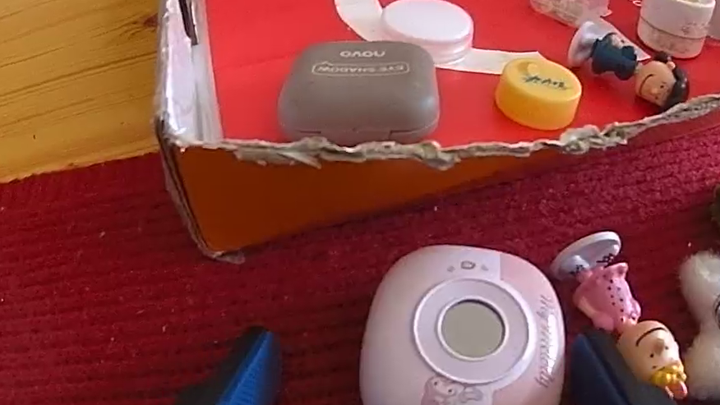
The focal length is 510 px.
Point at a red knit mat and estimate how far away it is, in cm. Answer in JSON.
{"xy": [15, 334], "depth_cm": 11.0}
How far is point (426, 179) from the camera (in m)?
0.125
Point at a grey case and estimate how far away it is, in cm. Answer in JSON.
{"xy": [355, 94], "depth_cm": 14.4}
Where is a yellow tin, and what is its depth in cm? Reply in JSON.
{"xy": [538, 90], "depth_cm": 16.8}
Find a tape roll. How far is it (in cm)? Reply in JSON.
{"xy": [676, 13], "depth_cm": 20.2}
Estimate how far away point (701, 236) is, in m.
0.161
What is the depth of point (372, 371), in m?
0.102
